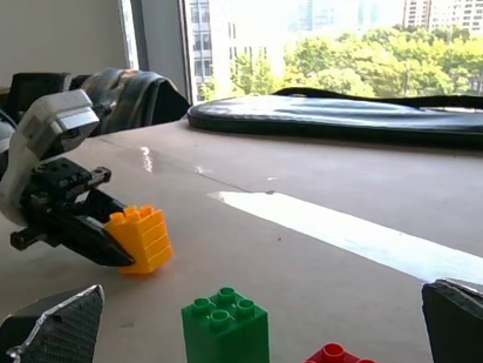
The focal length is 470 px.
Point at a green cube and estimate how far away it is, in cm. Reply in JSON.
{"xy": [228, 341], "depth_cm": 21.3}
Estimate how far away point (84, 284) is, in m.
0.331
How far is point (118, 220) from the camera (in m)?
0.324
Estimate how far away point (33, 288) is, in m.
0.331
